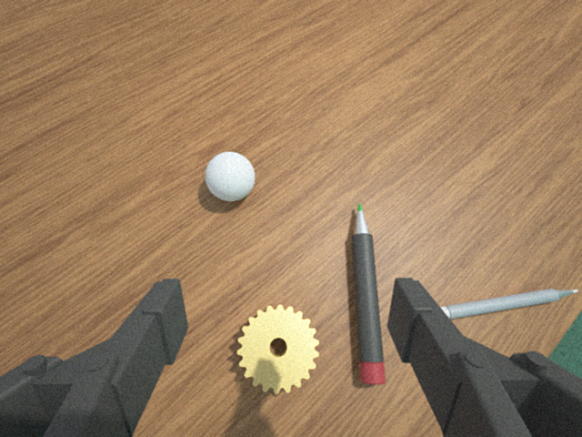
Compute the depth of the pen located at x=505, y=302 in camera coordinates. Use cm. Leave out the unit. 24.5
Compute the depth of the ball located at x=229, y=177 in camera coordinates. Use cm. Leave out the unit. 24.0
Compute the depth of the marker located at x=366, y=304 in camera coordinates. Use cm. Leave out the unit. 23.1
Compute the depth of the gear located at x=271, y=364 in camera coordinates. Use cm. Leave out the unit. 20.9
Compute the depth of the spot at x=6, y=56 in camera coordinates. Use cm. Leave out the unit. 32.3
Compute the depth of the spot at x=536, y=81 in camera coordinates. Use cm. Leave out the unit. 35.1
